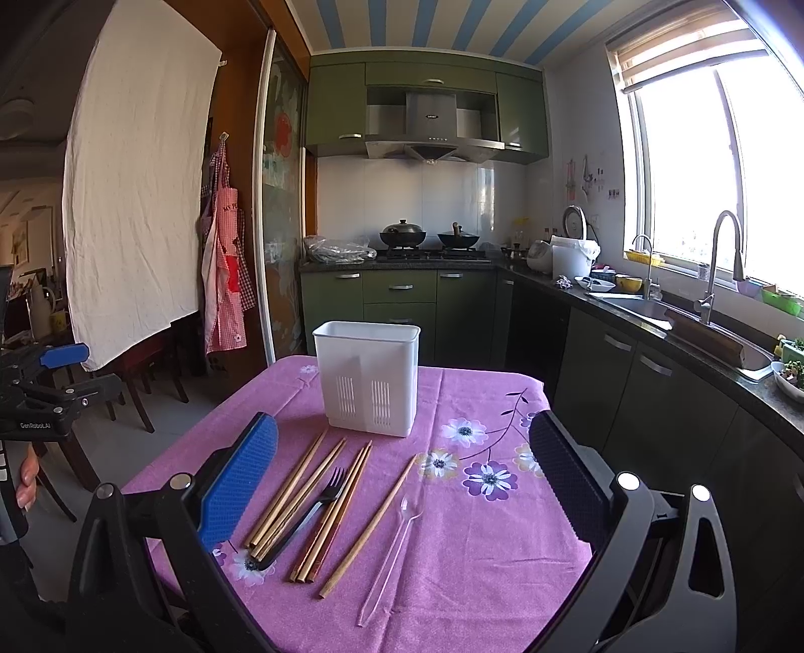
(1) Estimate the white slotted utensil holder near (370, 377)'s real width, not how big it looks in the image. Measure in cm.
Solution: around 14.2 cm
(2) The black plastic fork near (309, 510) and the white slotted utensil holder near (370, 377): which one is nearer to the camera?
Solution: the black plastic fork
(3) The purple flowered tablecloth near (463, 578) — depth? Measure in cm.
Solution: around 22.4 cm
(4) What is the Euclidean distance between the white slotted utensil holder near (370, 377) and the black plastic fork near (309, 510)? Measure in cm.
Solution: around 19.4 cm
